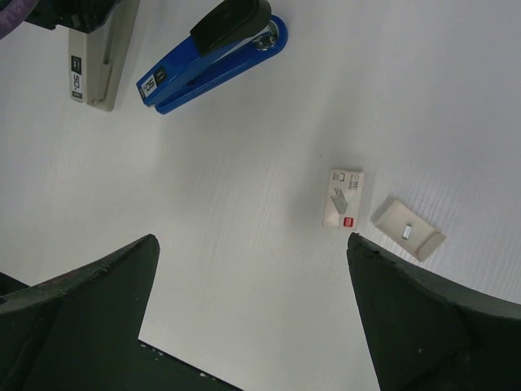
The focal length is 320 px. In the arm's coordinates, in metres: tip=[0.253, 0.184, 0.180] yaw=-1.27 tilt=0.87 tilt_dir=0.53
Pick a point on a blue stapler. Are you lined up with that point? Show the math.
Blue stapler: at (210, 57)
Going straight down, the gripper lands at: (298, 214)
Offset right in the image ≈ -0.070 m
Offset up in the image ≈ 0.137 m
Image right, in the arm's axes = (cos(yaw), sin(yaw)) = (cos(-1.27), sin(-1.27)) = (0.296, -0.955)
Image up, in the arm's axes = (-sin(yaw), cos(yaw)) = (0.955, 0.296)
Move = offset right · image right + offset up · image up = -0.070 · (0.296, -0.955) + 0.137 · (0.955, 0.296) = (0.110, 0.107) m
Goal = tip + move = (0.253, 0.184) + (0.110, 0.107) = (0.363, 0.291) m
Length of the move = √(0.110² + 0.107²) = 0.153 m
Lined up (within 0.02 m)? 0.153 ≥ 0.02, so no
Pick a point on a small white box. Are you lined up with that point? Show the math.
Small white box: at (344, 189)
Going straight down, the gripper lands at: (298, 214)
Offset right in the image ≈ 0.043 m
Offset up in the image ≈ 0.025 m
Image right, in the arm's axes = (cos(yaw), sin(yaw)) = (cos(-1.27), sin(-1.27)) = (0.296, -0.955)
Image up, in the arm's axes = (-sin(yaw), cos(yaw)) = (0.955, 0.296)
Move = offset right · image right + offset up · image up = 0.043 · (0.296, -0.955) + 0.025 · (0.955, 0.296) = (0.037, -0.034) m
Goal = tip + move = (0.253, 0.184) + (0.037, -0.034) = (0.290, 0.150) m
Length of the move = √(0.037² + (-0.034)²) = 0.050 m
Lined up (within 0.02 m)? 0.050 ≥ 0.02, so no
